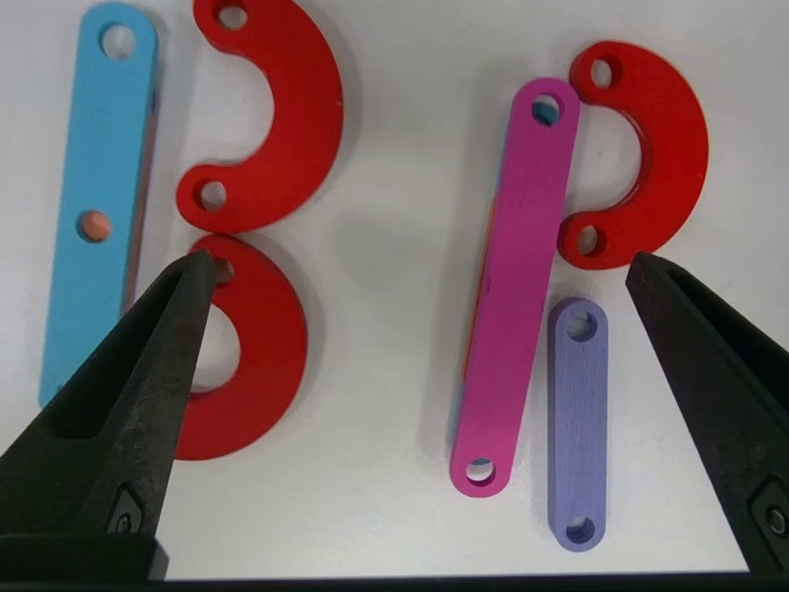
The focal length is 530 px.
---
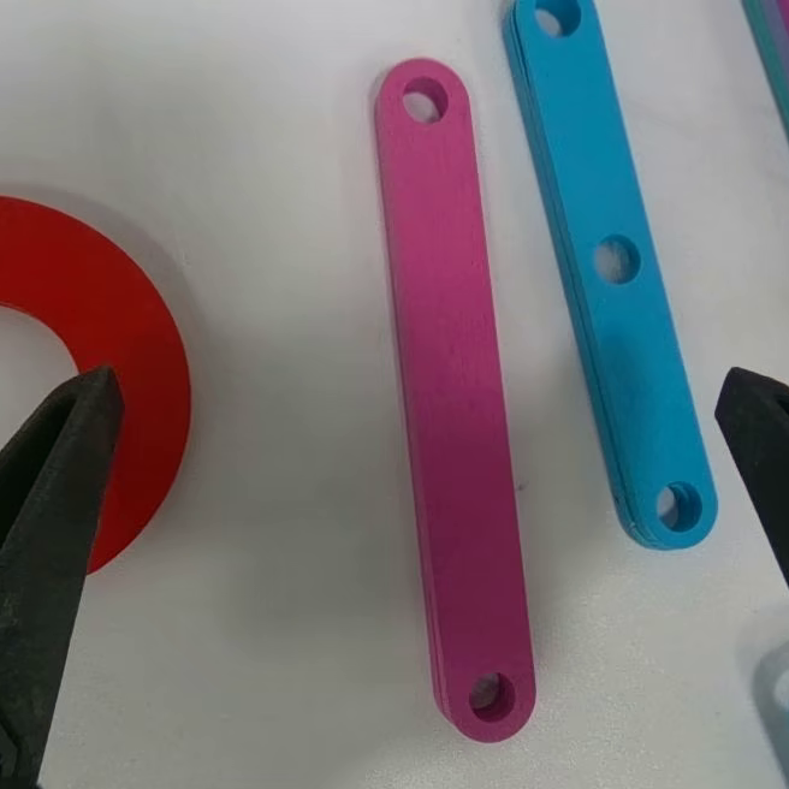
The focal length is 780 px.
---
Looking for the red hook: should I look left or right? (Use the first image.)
right
